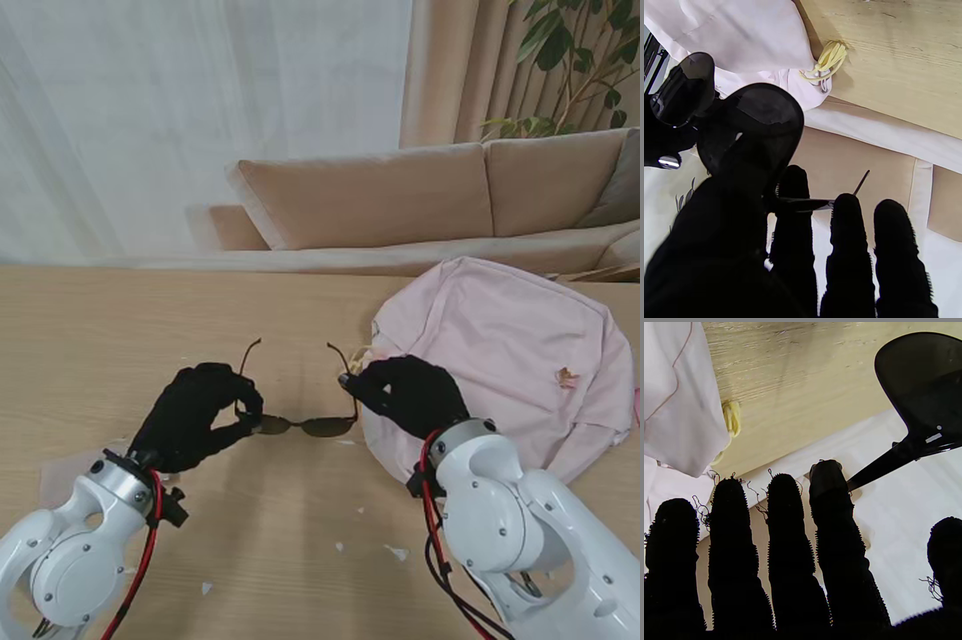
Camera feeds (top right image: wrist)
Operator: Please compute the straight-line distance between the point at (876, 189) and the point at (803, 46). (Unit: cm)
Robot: 31.4 centimeters
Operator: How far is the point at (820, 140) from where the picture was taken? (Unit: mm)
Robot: 592 millimeters
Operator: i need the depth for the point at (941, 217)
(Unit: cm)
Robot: 43.2 centimeters
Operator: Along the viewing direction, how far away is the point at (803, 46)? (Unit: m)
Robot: 0.310 meters
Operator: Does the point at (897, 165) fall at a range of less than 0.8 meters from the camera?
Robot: Yes
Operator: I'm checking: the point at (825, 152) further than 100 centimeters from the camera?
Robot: No
